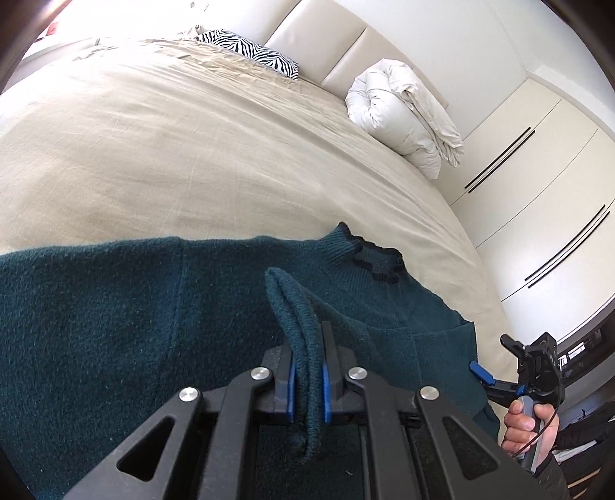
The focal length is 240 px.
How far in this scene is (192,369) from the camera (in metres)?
0.097

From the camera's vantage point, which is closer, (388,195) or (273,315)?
(273,315)

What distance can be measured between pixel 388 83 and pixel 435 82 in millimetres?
842

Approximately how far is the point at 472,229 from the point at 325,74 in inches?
60.82

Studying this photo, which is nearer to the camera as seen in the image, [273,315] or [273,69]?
[273,315]

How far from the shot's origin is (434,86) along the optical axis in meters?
1.177

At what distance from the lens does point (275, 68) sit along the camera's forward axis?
0.844 m

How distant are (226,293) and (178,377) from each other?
0.181 feet

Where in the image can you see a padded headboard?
[327,46]

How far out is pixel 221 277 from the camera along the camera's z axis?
132 mm

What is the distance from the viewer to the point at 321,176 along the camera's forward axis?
1.149 feet

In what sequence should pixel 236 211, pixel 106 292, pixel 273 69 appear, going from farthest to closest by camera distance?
pixel 273 69 > pixel 236 211 > pixel 106 292

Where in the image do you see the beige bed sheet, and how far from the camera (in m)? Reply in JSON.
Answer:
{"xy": [173, 154], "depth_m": 0.193}

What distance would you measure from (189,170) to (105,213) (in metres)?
0.097

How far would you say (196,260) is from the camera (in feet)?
0.418

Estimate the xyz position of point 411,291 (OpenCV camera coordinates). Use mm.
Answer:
(132, 32, 275)

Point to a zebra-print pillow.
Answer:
[250,50]

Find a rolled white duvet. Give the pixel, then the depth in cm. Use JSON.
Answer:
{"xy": [404, 115], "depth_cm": 84.8}

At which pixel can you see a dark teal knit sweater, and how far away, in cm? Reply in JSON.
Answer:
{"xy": [115, 308], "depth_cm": 8.8}

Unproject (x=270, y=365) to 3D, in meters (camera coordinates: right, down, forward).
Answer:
(-0.014, 0.039, 0.087)

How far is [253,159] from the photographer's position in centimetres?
26.9

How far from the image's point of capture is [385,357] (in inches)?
7.23
